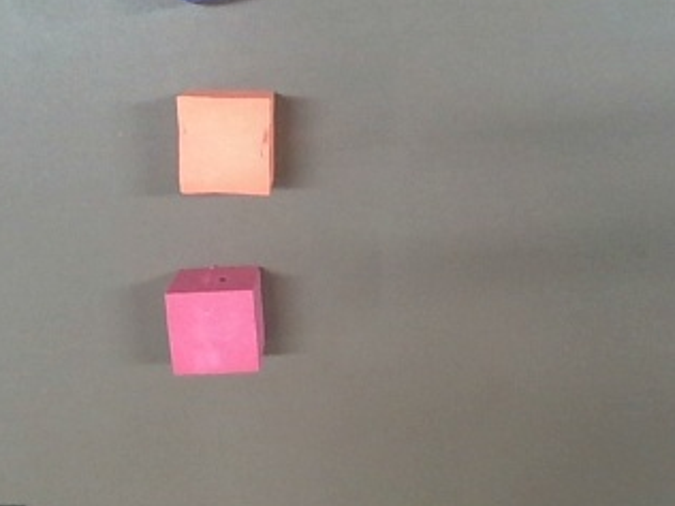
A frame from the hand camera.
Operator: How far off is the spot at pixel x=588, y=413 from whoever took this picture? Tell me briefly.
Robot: From the lens, the spot at pixel x=588, y=413 is about 0.65 m away.
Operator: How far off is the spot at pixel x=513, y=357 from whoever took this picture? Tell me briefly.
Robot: From the lens, the spot at pixel x=513, y=357 is about 0.64 m away.
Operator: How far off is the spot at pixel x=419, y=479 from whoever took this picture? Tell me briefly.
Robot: From the lens, the spot at pixel x=419, y=479 is about 0.66 m away.
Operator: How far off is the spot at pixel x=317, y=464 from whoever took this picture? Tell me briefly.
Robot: From the lens, the spot at pixel x=317, y=464 is about 0.65 m away.
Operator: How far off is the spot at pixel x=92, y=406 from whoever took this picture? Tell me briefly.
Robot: From the lens, the spot at pixel x=92, y=406 is about 0.63 m away.
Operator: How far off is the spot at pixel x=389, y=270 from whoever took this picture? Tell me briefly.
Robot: From the lens, the spot at pixel x=389, y=270 is about 0.62 m away.
